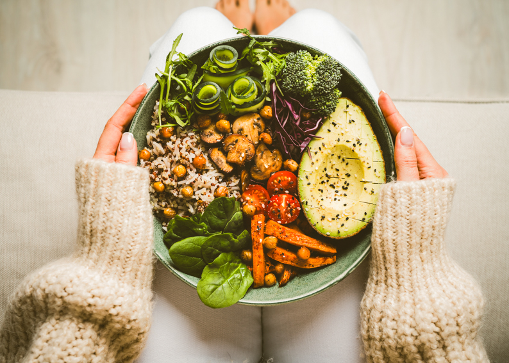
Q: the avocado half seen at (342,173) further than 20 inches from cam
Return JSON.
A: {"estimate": false}
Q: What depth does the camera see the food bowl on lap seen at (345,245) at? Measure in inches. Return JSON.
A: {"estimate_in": 11.7}
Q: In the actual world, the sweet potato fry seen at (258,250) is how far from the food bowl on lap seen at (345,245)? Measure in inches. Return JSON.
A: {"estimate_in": 3.0}
